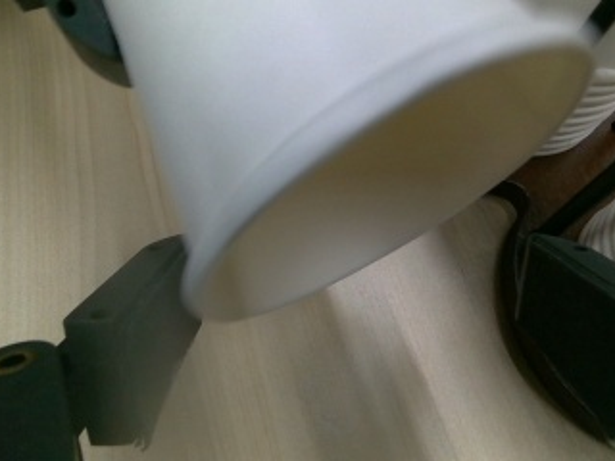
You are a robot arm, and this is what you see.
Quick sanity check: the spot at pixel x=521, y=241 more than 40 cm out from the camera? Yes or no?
No.
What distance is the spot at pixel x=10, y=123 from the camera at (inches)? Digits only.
7.1
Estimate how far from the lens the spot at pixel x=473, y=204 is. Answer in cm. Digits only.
17.0
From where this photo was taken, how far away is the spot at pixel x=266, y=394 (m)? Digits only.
0.137
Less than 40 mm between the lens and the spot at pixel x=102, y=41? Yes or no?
No.
